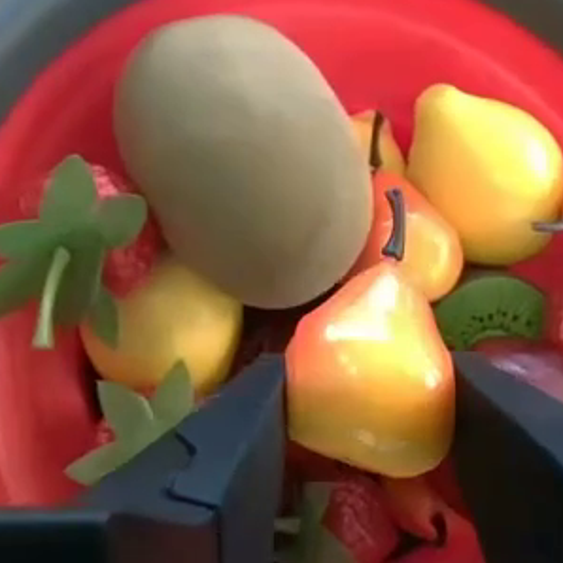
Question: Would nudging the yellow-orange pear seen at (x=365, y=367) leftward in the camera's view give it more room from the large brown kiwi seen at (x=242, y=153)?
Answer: No

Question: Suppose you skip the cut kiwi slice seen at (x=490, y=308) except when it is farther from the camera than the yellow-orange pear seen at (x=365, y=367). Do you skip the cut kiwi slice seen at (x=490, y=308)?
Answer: No

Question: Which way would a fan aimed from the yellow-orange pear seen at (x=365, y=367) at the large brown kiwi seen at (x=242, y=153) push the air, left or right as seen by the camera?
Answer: Left

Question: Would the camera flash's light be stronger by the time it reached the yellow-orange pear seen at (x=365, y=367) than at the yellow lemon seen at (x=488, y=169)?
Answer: Yes

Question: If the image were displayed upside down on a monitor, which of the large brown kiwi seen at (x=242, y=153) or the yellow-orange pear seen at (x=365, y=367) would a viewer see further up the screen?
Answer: The yellow-orange pear

